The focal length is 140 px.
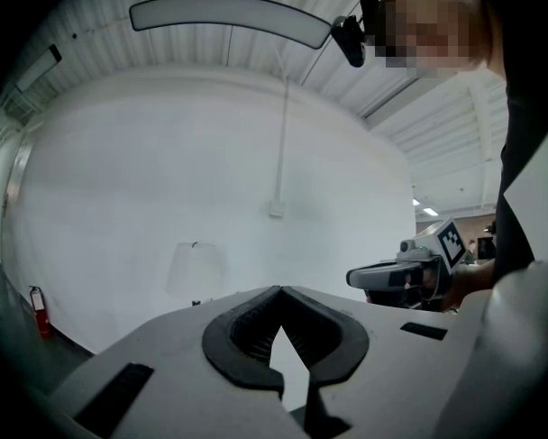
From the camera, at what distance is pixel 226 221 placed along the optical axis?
0.704 metres

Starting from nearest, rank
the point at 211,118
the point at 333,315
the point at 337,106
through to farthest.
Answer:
the point at 333,315 → the point at 211,118 → the point at 337,106

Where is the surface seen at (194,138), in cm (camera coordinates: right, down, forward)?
(-48.5, -49.1, 68.9)

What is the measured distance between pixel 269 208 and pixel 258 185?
0.157 metres

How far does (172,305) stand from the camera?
568 millimetres

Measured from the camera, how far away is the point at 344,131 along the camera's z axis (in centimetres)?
105.9

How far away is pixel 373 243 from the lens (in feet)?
3.291

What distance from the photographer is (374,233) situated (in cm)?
101.7

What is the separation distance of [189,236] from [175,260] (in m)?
0.257

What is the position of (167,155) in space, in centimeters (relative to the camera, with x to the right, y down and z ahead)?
(-62.4, -37.2, 63.7)

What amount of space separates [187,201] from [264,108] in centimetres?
84.3

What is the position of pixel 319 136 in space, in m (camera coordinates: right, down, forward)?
(0.359, -0.660, 0.953)

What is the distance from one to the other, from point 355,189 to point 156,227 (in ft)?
4.510

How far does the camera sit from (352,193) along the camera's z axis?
38.64 inches

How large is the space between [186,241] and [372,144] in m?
1.868

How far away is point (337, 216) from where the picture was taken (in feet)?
2.985

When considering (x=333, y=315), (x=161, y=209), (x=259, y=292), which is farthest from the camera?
(x=161, y=209)

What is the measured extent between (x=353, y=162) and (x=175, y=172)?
1.320 m

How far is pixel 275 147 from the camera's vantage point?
0.831 m

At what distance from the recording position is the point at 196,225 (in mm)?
658

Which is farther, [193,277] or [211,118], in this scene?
[211,118]

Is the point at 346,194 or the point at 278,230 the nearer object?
the point at 278,230
